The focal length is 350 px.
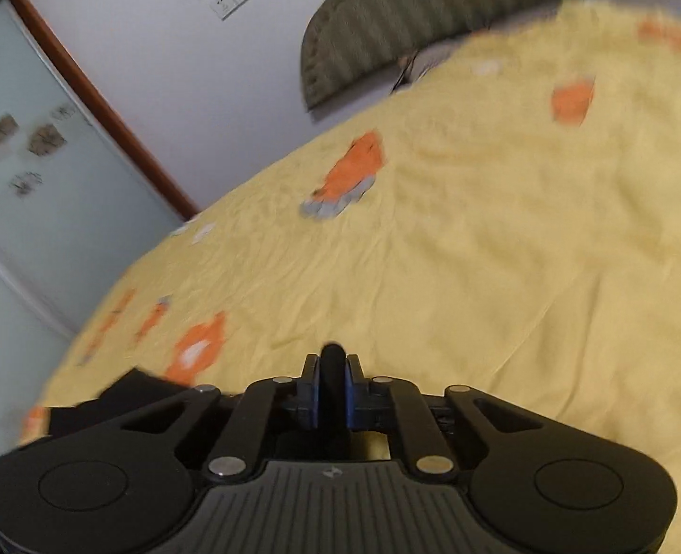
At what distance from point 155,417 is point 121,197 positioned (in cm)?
152.2

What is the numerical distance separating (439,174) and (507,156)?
0.209 ft

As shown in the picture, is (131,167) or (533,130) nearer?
(533,130)

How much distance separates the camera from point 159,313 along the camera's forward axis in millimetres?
492

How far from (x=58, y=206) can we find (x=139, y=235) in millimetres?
387

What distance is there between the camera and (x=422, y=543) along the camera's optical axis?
0.125ft

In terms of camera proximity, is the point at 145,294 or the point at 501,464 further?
the point at 145,294

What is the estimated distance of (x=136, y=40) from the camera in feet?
3.300

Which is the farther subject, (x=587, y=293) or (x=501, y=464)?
(x=587, y=293)

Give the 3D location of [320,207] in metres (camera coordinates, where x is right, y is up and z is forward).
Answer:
(-0.022, 0.078, 0.387)

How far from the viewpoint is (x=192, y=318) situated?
389mm

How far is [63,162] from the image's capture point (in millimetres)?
1018

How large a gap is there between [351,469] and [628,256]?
16.1 cm

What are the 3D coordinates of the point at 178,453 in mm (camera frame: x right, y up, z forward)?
(-32, -35, 57)

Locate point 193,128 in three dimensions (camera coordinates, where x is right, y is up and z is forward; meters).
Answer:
(-0.616, 0.627, 1.284)

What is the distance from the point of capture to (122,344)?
0.513 meters

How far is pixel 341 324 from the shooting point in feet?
0.752

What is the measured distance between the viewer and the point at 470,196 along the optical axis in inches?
9.44

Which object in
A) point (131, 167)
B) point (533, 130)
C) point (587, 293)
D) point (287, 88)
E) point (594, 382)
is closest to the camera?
point (594, 382)

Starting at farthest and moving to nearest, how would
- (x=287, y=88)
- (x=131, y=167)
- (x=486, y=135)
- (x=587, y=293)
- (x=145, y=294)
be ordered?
(x=131, y=167) > (x=287, y=88) > (x=145, y=294) > (x=486, y=135) > (x=587, y=293)

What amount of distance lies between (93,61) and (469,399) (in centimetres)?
179.2

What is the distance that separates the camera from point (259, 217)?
0.503 m

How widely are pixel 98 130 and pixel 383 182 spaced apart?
1.531 meters
